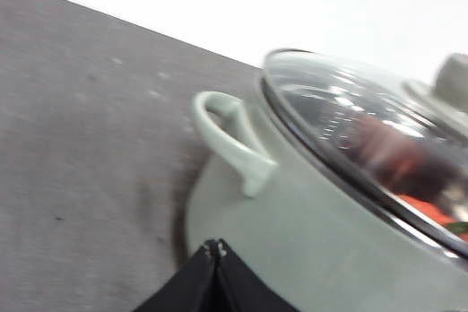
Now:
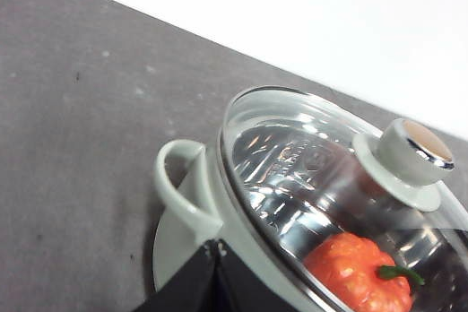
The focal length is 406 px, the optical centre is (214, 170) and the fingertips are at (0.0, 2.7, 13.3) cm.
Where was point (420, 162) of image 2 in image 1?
out of view
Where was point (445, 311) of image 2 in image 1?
out of view
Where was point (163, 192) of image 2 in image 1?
[208, 133]
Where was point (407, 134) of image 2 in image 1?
out of view
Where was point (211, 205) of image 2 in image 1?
[260, 148]
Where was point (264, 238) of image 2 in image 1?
[334, 170]
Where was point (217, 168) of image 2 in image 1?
[262, 111]
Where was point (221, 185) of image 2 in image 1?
[271, 126]
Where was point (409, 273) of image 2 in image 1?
out of view
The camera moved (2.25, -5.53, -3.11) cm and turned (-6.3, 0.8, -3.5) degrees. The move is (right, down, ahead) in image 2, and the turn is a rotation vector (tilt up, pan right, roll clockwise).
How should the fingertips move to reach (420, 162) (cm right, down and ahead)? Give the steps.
In image 1: out of view, so can't triangulate
Depth ≈ 24.8 cm
Right of the camera = (x - centre x) × depth / focal length = (420 - 214) × 24.8 / 406 = 12.6 cm
Down from the camera = (y - centre y) × depth / focal length = (162 - 170) × 24.8 / 406 = -0.5 cm
From the fingertips = (right, down, depth) - fingertips = (12.6, -0.5, 24.8) - (0.0, 2.7, 13.3) = (12.6, -3.2, 11.5) cm
Between the fingers? no
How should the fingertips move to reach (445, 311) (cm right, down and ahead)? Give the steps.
In image 1: out of view, so can't triangulate
Depth ≈ 30.9 cm
Right of the camera ≈ 17.4 cm
Down from the camera ≈ 10.6 cm
From the fingertips = (right, down, depth) - fingertips = (17.4, 10.6, 30.9) - (0.0, 2.7, 13.3) = (17.4, 7.9, 17.6) cm
Between the fingers? no
